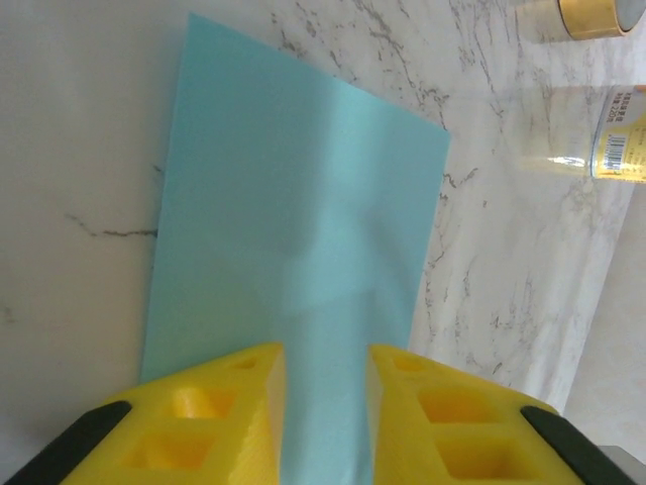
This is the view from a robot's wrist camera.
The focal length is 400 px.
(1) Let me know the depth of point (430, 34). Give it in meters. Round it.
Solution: 0.11 metres
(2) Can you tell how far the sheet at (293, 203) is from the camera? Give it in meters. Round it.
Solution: 0.09 metres
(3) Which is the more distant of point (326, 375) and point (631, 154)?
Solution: point (631, 154)
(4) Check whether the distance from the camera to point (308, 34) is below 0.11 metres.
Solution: yes
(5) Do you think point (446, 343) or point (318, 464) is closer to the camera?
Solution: point (318, 464)
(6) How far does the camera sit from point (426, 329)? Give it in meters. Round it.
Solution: 0.16 metres
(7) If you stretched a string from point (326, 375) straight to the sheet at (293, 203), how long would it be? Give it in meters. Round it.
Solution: 0.05 metres
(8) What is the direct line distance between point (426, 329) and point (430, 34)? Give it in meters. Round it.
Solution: 0.10 metres
